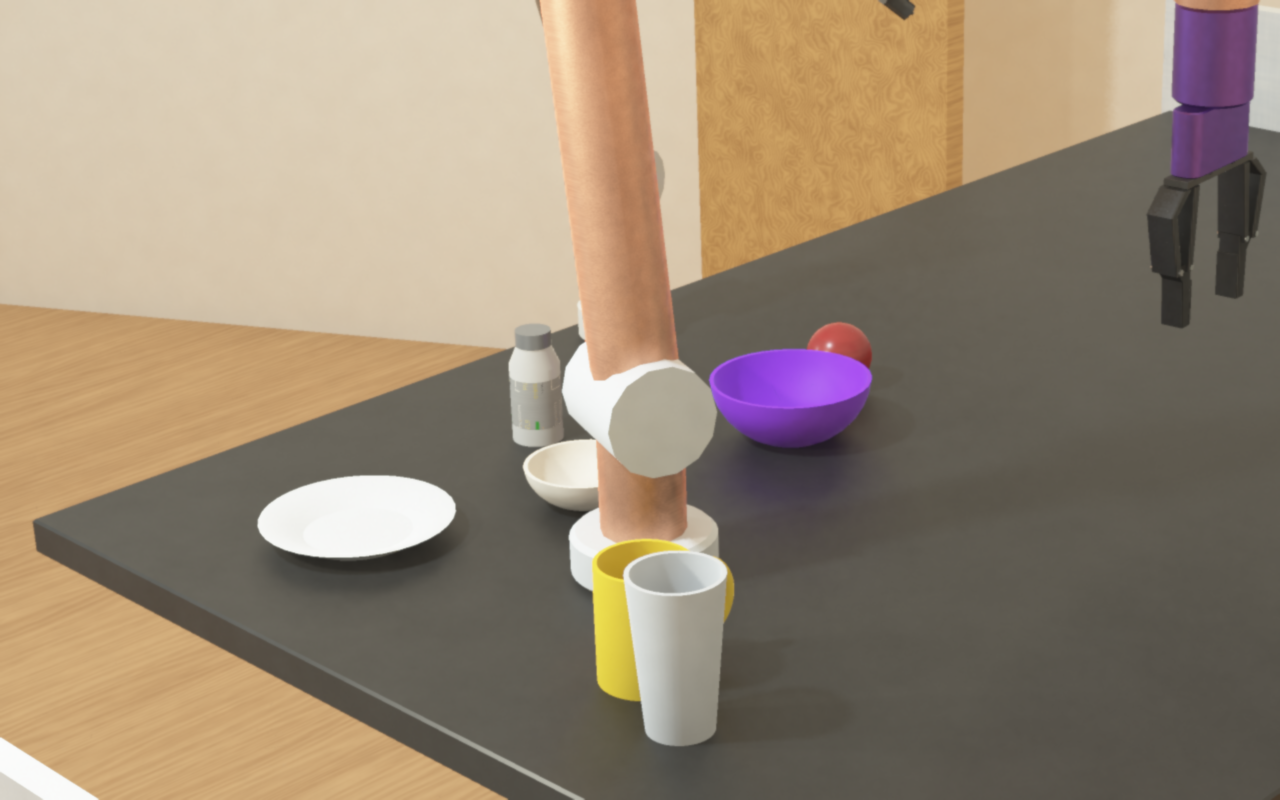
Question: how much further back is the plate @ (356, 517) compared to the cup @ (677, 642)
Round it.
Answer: Around 0.4 metres

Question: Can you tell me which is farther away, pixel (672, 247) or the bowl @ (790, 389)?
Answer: Pixel (672, 247)

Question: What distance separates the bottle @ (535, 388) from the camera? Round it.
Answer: Around 2.1 metres

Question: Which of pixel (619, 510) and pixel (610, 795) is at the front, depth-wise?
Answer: Pixel (610, 795)

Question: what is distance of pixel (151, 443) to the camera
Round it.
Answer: Around 4.3 metres

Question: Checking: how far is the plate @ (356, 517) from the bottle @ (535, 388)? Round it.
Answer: Around 0.2 metres

